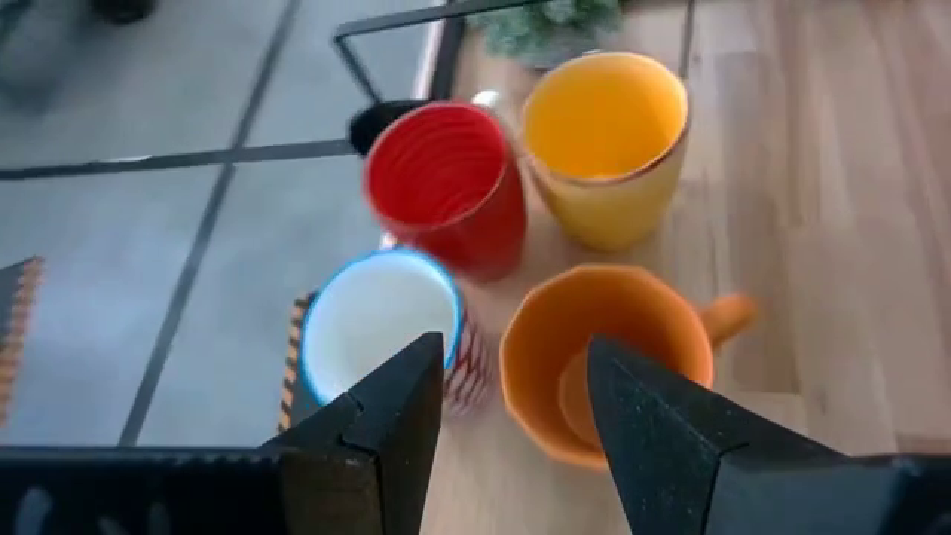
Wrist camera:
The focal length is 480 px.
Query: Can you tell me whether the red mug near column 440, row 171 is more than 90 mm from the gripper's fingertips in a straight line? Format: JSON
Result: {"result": true}
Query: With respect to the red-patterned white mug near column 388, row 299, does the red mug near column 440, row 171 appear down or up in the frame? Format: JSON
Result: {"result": "up"}
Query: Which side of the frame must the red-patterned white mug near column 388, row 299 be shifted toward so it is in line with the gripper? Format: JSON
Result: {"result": "right"}
